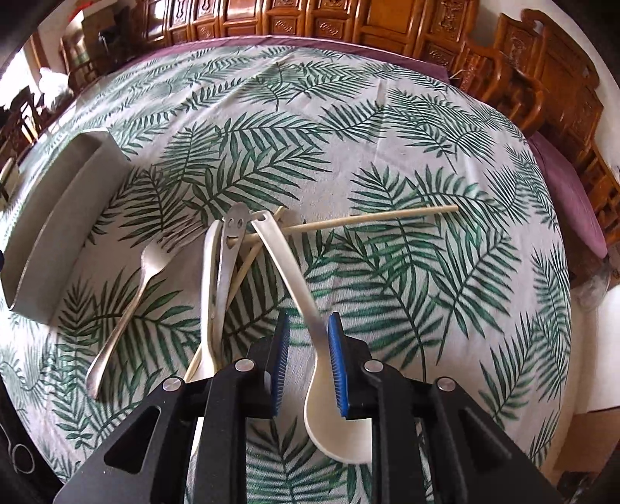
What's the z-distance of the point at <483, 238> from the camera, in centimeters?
about 17.2 cm

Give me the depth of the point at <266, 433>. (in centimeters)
about 11.4 cm

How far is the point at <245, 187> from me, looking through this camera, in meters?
about 0.182 m

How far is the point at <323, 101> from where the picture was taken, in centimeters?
about 24.1 cm

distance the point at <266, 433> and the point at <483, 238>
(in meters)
about 0.228 m

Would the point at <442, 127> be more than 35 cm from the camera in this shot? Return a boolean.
false

